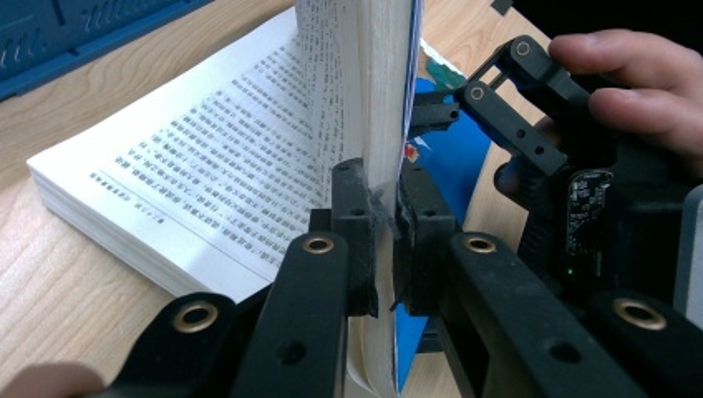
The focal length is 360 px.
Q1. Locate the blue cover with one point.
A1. 453,163

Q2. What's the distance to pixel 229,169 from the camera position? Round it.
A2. Approximately 8 in.

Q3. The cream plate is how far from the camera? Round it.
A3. I don't see any cream plate in this image.

